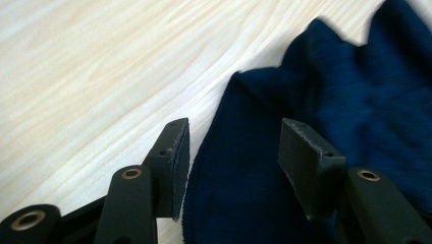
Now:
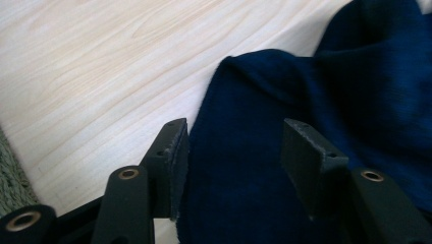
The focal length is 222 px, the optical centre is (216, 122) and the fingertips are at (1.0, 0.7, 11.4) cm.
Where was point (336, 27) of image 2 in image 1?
[290, 60]
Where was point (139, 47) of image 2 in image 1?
[97, 89]
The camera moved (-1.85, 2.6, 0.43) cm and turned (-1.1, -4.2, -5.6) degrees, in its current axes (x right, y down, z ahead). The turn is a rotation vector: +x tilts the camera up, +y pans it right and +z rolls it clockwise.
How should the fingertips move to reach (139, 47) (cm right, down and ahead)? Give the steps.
Same point in image 1: (97, 89)
Lens distortion: small
Corrected for the turn = (97, 89) rotated by (1.1, 4.2, 5.6) degrees = (121, 76)
Shift in y = 76 - 47 = 29 px
Pixels from centre = 76 - 122 = -46 px
Depth = (focal length · move down - pixels from centre · move ahead) / shift = (222 · 2.6 - (-46) · 0.43) / 29 = (577.2 - (-19.78)) / 29 = 596.98 / 29 = 20.6 cm
Right of the camera = (x - centre x) · depth / focal length = (139 - 216) · 20.6 / 222 = -7.1 cm
Down from the camera = (y - centre y) · depth / focal length = (47 - 122) · 20.6 / 222 = -7.0 cm
Offset = (right, down, depth) - fingertips = (-7.1, -7.0, 20.6) - (1.0, 0.7, 11.4) = (-8.1, -7.7, 9.2) cm
Between the fingers? no
